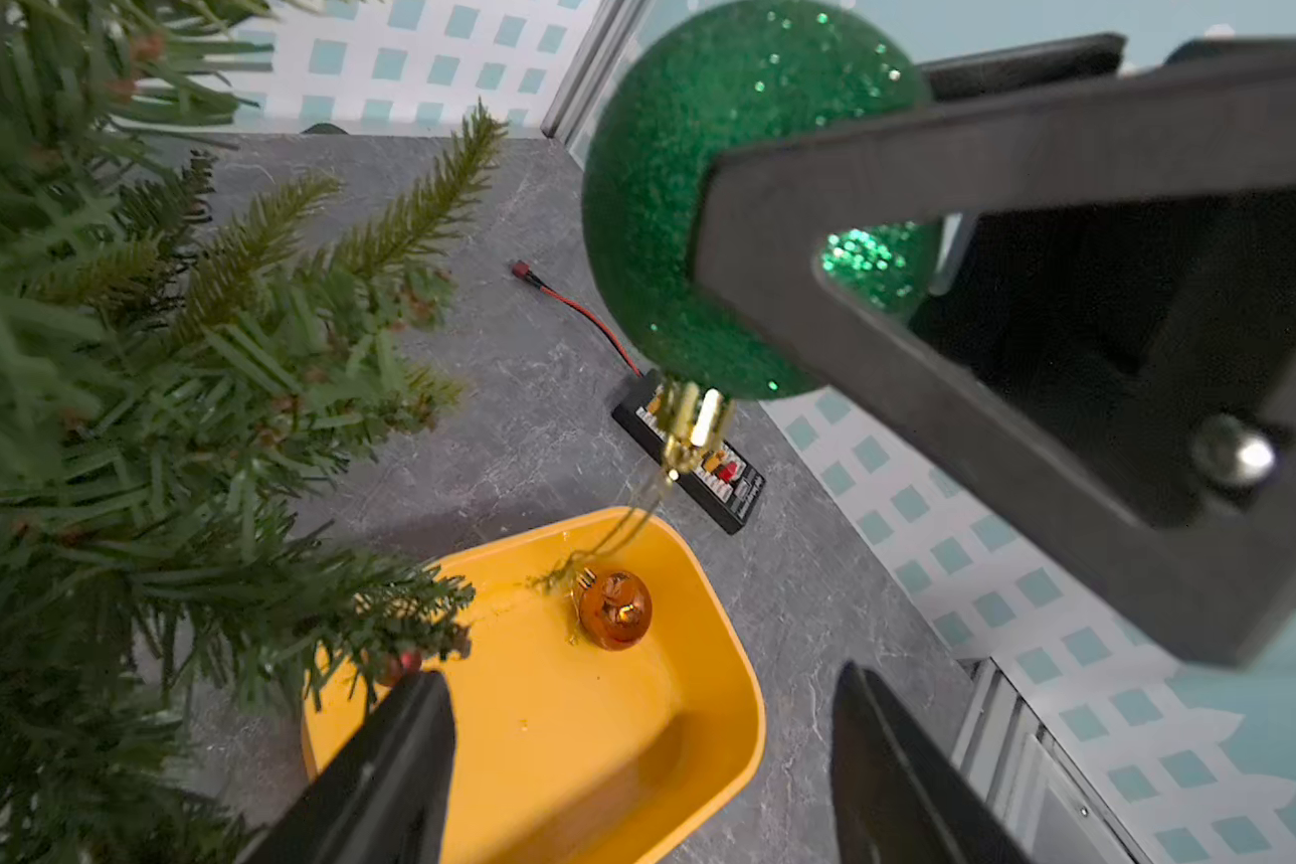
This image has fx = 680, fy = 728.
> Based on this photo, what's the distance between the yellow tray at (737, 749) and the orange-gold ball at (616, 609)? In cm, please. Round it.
10 cm
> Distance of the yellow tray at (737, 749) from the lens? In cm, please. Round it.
39 cm
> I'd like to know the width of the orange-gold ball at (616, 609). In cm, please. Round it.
5 cm
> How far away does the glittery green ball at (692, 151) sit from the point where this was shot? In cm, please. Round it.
9 cm
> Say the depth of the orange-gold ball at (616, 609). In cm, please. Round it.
43 cm
